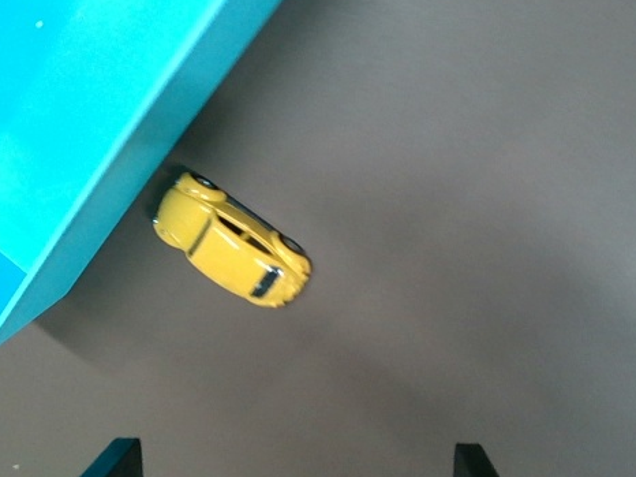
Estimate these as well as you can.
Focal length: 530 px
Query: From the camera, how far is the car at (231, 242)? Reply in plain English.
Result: 0.330 metres, roughly.
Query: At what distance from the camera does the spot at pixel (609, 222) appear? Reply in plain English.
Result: 0.321 metres.
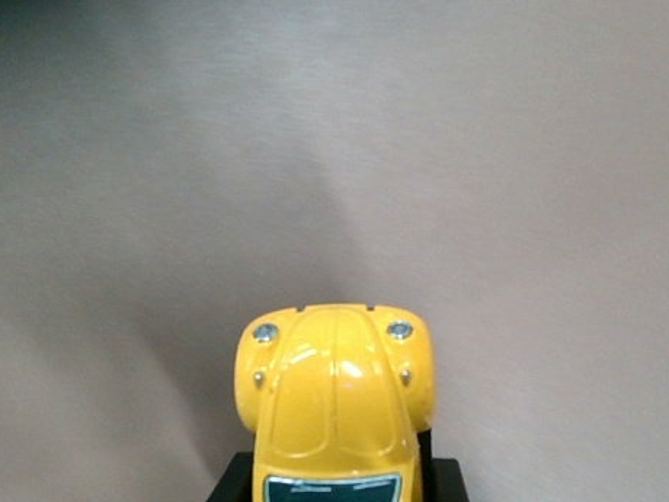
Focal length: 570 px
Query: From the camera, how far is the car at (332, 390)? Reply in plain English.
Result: 0.124 metres, roughly.
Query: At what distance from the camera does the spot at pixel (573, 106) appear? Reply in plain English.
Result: 0.193 metres.
